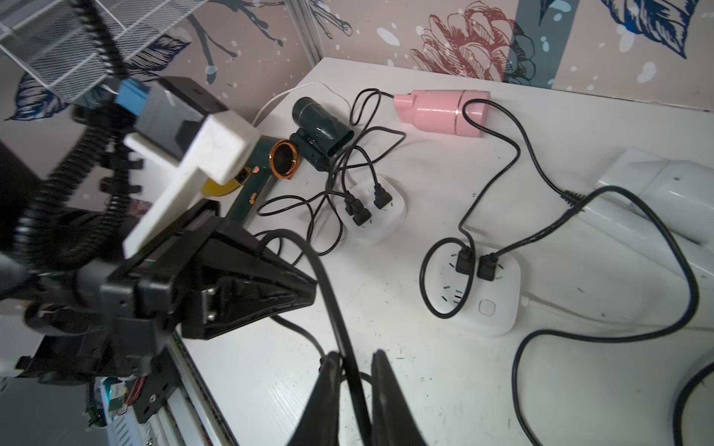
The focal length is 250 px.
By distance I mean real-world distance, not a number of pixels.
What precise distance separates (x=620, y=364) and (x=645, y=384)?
2.0cm

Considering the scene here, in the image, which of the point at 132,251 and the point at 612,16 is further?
the point at 612,16

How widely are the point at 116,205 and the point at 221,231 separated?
0.186 feet

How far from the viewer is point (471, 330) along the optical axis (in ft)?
1.007

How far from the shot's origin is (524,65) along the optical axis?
473mm

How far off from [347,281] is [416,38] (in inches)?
20.83

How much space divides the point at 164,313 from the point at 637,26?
0.631 metres

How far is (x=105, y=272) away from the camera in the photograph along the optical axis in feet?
0.465

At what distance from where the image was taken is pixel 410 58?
0.613 meters

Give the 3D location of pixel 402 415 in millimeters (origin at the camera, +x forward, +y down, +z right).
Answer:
(65, 47, 12)

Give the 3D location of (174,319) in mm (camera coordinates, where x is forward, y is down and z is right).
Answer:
(153, 57, -110)

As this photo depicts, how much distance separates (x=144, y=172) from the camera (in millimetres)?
139

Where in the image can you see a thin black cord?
(328, 294)

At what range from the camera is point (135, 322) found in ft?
0.411

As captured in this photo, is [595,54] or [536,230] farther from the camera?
[595,54]

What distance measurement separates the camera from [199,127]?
0.120 meters

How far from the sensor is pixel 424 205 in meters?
0.410
